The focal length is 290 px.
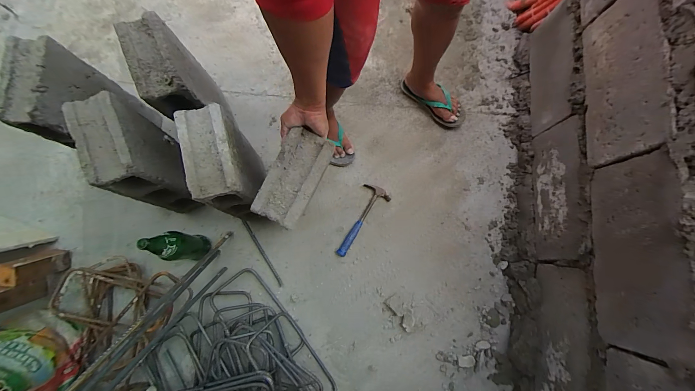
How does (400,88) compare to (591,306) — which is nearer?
(591,306)

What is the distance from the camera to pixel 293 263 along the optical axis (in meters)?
0.97

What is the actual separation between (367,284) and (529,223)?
55.9 cm

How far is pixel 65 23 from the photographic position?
42.21 inches

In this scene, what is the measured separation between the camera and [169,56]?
0.66 metres

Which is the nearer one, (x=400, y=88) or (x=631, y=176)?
(x=631, y=176)

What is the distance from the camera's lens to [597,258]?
682 mm

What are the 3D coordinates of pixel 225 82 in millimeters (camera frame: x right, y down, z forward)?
(-452, -417, 1080)

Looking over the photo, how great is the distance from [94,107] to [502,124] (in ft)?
3.92

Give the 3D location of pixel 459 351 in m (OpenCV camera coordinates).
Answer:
(0.346, 0.485, 0.907)

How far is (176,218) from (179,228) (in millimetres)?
35

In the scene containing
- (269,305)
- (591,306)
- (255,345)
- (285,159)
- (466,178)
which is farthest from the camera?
(466,178)

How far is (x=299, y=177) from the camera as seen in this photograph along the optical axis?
611mm

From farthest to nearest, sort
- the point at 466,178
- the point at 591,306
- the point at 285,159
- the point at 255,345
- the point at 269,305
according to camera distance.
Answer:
the point at 466,178 → the point at 269,305 → the point at 255,345 → the point at 591,306 → the point at 285,159

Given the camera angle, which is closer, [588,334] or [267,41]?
[588,334]

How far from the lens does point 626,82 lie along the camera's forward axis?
2.165 feet

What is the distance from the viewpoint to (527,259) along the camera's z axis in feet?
2.97

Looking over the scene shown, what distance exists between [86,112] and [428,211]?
0.94 meters

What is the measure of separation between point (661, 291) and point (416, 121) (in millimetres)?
766

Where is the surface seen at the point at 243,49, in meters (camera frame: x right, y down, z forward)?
(-0.396, -0.555, 1.110)

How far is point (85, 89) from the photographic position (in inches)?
28.71

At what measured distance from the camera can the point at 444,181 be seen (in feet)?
3.35

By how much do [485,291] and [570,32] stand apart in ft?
2.70
